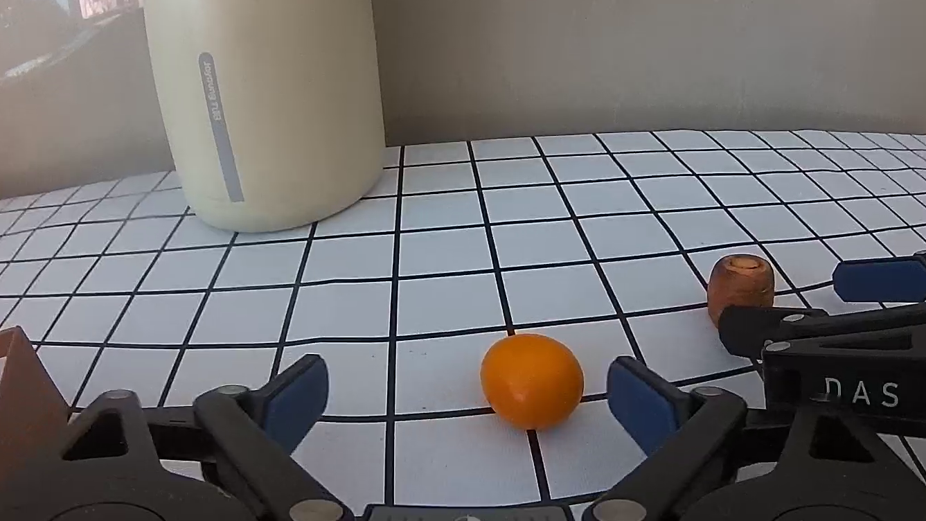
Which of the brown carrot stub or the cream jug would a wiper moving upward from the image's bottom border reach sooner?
the brown carrot stub

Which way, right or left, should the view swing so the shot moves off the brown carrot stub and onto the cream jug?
left

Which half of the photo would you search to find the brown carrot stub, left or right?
right

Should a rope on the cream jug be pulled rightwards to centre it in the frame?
yes

